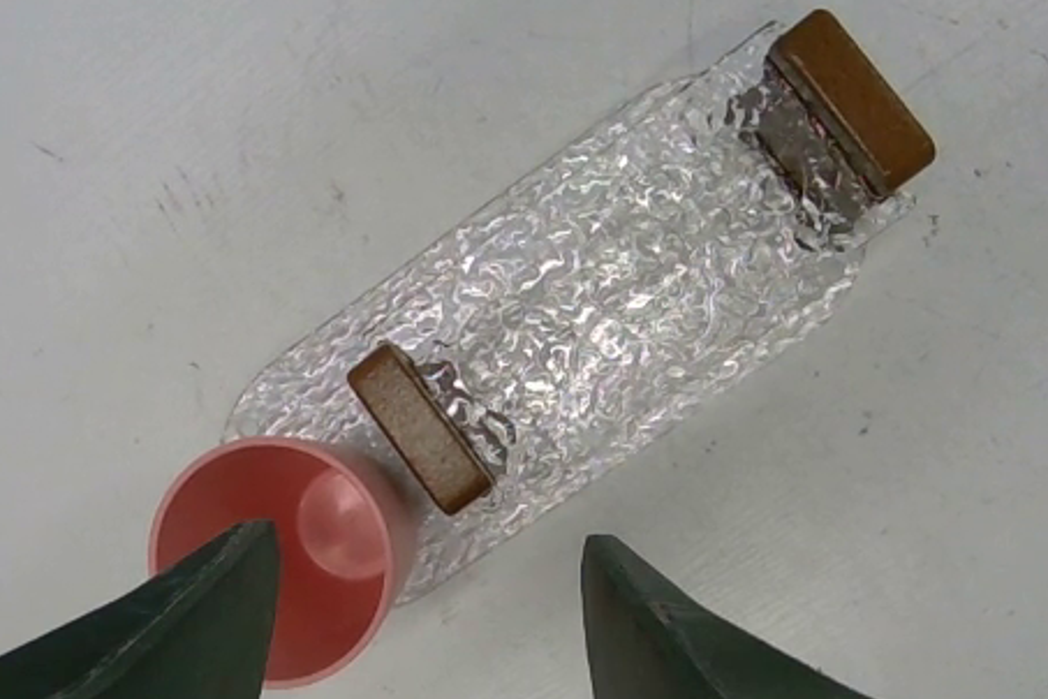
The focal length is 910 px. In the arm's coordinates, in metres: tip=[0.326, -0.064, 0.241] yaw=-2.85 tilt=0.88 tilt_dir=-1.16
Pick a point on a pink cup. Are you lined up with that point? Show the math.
Pink cup: at (345, 526)
Where the gripper would land if it went straight down: (525, 480)
Error right in the picture ~ -0.074 m
Error up in the picture ~ -0.021 m
Picture right, in the arm's axes = (cos(yaw), sin(yaw)) = (cos(-2.85), sin(-2.85)) = (-0.958, -0.287)
Picture up, in the arm's axes = (-sin(yaw), cos(yaw)) = (0.287, -0.958)
Move = error right * picture right + error up * picture up = -0.074 * (-0.958, -0.287) + (-0.021) * (0.287, -0.958) = (0.065, 0.041) m
Goal = tip + move = (0.326, -0.064) + (0.065, 0.041) = (0.391, -0.023) m
Distance to move = sqrt(0.065**2 + 0.041**2) = 0.077 m
Lined up (within 0.02 m)? 0.077 >= 0.02, so no
